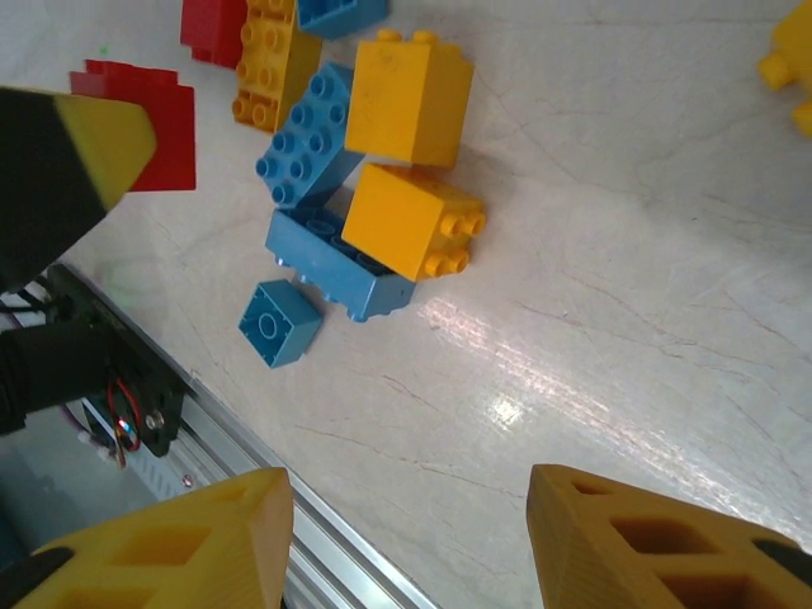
For a 4 in opening, is the yellow brick @ column 410, row 85 narrow enough? Answer in JSON.
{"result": true}
